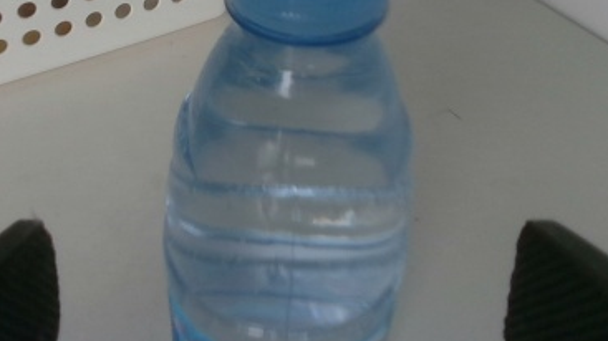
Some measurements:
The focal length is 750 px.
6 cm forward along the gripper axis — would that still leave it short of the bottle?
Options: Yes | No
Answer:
Yes
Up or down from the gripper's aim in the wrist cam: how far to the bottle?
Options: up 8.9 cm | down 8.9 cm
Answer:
down 8.9 cm
